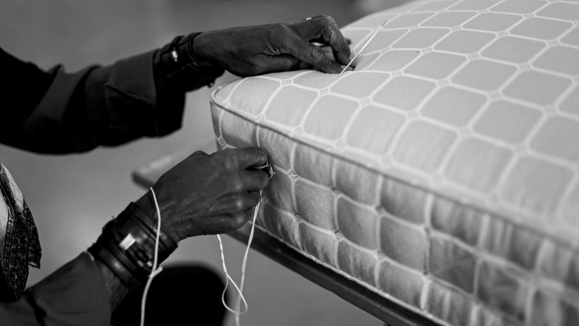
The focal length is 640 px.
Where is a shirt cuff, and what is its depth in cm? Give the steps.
Pixel: (146, 96)
Edges: (120, 60), (171, 132)
Span in the image = sqrt((171 - 120)**2 + (132 - 60)**2) = 88 px
Physical span ~ 13.6 cm
Depth = focal length * physical span / span in the image = 640 * 13.6 / 88 = 98.9 cm
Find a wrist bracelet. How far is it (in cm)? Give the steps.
Pixel: (131, 246)
Edges: (112, 270), (153, 219)
Span in the image = sqrt((153 - 112)**2 + (270 - 219)**2) = 65 px
Physical span ~ 7.6 cm
Depth = focal length * physical span / span in the image = 640 * 7.6 / 65 = 74.8 cm
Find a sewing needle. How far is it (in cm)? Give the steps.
Pixel: (363, 47)
Edges: (340, 74), (387, 20)
Span in the image = sqrt((387 - 340)**2 + (74 - 20)**2) = 72 px
Physical span ~ 9.0 cm
Depth = focal length * physical span / span in the image = 640 * 9.0 / 72 = 80.0 cm
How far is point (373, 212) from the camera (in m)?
0.68
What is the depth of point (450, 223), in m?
0.62
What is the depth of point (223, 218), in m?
0.76
